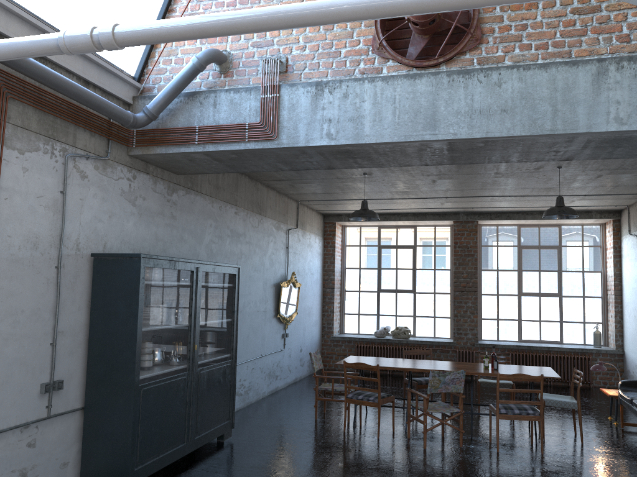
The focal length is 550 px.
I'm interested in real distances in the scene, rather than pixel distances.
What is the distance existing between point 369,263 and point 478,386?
5.92 m

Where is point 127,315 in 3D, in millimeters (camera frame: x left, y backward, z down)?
(1836, -5311, 740)

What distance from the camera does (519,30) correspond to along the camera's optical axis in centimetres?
519

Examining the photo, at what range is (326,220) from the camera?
14.0 meters

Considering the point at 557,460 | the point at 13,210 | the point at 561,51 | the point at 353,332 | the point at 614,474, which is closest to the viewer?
the point at 13,210

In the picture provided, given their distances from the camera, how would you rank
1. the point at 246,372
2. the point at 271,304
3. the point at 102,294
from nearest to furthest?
the point at 102,294, the point at 246,372, the point at 271,304

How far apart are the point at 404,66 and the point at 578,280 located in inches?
382

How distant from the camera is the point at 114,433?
5.23 m

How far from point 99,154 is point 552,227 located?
1104 cm

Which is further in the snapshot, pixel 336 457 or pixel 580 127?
pixel 336 457

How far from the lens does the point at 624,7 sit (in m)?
4.96

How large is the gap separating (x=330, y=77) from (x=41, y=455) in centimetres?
448

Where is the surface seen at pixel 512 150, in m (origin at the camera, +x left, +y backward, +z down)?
(-1.95, -5.52, -0.88)

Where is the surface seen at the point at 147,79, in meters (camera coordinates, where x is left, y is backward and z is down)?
(1.92, -6.17, -1.79)

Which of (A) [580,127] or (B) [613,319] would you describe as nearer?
(A) [580,127]

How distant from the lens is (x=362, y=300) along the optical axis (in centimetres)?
1446

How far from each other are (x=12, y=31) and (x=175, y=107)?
1762 mm

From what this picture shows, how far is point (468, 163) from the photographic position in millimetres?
6100

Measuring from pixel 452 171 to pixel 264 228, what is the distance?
3519 millimetres

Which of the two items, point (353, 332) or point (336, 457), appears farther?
point (353, 332)

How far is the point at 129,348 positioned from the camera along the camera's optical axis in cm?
527

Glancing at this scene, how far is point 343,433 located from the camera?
7675mm

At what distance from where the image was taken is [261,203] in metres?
9.97
